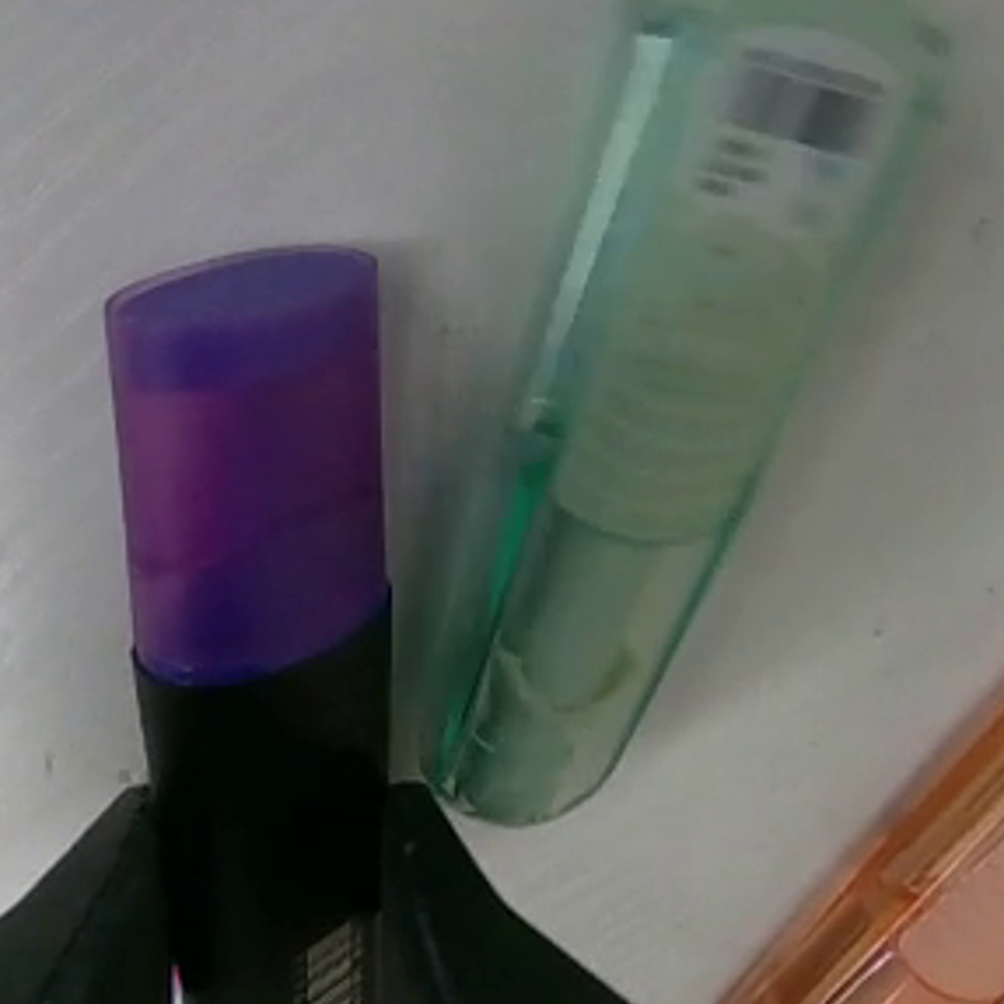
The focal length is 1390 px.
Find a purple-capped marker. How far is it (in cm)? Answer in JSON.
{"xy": [246, 404], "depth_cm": 10.8}
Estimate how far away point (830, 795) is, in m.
0.159
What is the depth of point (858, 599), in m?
0.146
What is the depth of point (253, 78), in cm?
11.6
